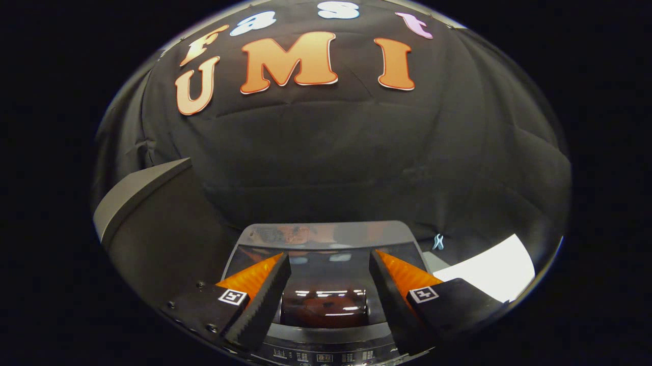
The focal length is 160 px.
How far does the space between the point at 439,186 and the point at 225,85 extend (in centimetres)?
118.9

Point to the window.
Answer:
(324, 304)

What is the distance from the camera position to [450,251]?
104.4cm

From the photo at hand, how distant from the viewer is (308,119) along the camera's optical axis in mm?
563

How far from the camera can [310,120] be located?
1.851 ft

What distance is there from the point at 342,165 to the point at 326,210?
0.267m

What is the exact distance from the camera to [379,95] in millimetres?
520

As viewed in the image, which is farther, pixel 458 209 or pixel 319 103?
pixel 458 209

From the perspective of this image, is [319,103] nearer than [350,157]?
Yes

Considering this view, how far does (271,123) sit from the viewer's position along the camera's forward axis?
1.837 feet

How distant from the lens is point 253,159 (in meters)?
0.634

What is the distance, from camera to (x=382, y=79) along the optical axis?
1.578 ft

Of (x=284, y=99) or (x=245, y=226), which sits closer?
(x=284, y=99)

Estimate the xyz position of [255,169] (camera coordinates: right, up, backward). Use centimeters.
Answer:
(-32.3, 8.0, -65.7)

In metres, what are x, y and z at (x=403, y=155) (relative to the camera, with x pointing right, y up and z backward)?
(0.319, 0.150, -0.657)

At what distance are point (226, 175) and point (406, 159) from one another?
0.835m

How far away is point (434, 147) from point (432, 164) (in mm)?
105

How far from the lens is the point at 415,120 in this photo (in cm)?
57.4
